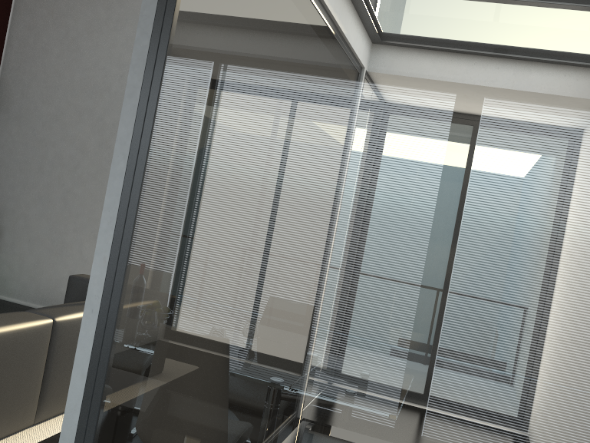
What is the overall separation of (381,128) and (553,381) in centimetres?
76

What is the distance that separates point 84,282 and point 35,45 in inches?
125

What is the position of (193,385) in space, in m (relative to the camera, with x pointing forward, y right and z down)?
(1.91, -0.28, 0.46)

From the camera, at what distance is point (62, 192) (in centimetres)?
720

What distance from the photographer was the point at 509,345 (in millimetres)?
1709

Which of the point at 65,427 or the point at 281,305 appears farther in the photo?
the point at 65,427

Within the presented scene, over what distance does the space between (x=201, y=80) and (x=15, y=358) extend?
7.93 feet

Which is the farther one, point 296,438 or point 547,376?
point 296,438

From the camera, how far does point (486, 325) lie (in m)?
1.73

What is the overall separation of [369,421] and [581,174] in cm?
82

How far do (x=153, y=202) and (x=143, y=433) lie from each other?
0.66 meters

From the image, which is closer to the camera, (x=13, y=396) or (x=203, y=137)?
(x=203, y=137)

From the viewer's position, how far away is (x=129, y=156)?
1.98m

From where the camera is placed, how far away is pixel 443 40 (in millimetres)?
1770

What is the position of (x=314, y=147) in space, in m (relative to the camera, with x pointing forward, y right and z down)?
(1.85, 0.05, -0.20)

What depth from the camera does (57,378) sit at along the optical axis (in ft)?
13.5

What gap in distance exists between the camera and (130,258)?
1.97m

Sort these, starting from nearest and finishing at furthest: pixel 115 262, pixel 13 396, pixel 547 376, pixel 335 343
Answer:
1. pixel 547 376
2. pixel 335 343
3. pixel 115 262
4. pixel 13 396

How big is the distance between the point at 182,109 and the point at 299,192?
1.40 ft

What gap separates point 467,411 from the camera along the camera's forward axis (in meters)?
1.73

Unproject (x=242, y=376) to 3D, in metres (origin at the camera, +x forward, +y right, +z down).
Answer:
(1.88, -0.15, 0.43)

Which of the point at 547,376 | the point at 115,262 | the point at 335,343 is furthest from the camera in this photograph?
the point at 115,262

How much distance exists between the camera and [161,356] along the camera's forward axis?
1.94m
